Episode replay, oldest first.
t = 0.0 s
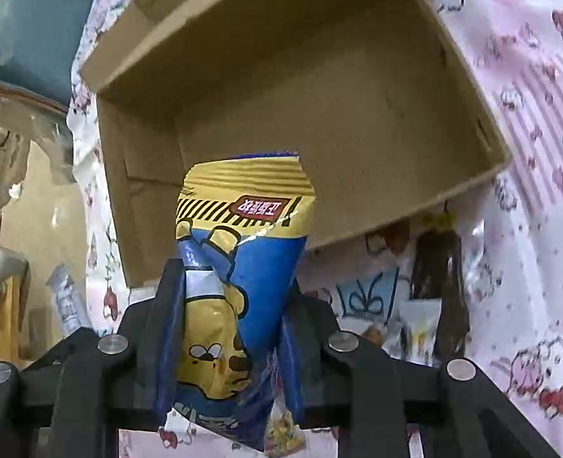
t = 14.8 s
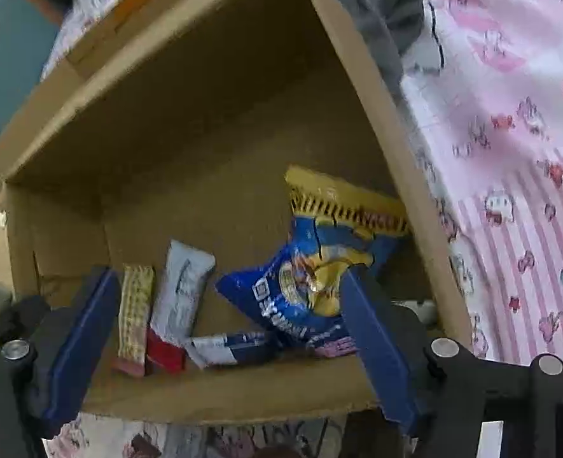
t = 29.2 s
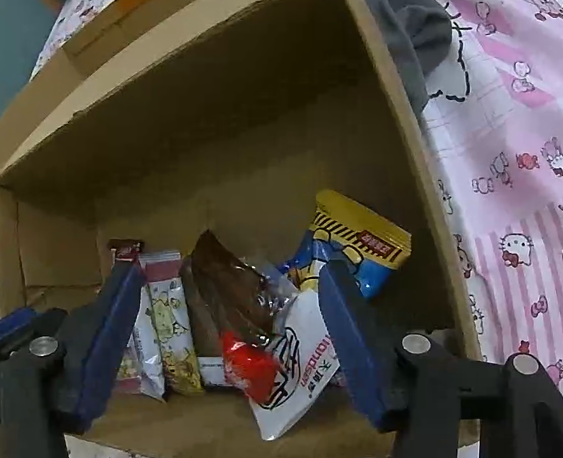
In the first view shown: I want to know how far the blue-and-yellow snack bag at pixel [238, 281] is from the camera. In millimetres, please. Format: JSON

{"estimate_mm": 98}

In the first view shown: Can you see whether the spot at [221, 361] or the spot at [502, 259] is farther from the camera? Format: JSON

{"estimate": "spot at [502, 259]"}

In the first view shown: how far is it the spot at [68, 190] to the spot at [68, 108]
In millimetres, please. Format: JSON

{"estimate_mm": 1054}

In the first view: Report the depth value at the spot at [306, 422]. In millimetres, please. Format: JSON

{"estimate_mm": 72}

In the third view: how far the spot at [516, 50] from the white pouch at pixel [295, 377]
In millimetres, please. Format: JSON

{"estimate_mm": 228}

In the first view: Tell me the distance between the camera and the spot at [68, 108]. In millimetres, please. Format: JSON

{"estimate_mm": 597}

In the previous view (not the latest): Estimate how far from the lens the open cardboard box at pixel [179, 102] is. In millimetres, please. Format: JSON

{"estimate_mm": 235}

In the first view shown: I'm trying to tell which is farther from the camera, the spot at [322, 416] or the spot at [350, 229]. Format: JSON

{"estimate": "spot at [350, 229]"}

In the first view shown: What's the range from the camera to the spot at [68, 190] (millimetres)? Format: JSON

{"estimate_mm": 1503}

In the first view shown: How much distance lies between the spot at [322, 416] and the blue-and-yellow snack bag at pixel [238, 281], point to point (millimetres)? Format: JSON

{"estimate_mm": 41}

